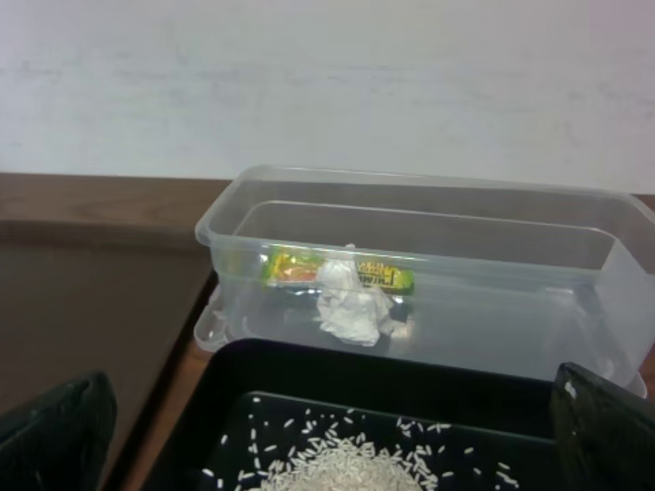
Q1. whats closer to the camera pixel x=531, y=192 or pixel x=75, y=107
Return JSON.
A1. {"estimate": "pixel x=531, y=192"}

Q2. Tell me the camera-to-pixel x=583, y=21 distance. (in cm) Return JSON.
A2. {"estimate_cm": 49.0}

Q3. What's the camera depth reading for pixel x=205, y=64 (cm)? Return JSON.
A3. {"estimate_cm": 53.6}

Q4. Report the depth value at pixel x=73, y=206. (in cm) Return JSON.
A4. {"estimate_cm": 53.7}

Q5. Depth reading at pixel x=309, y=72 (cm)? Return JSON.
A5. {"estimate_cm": 53.5}

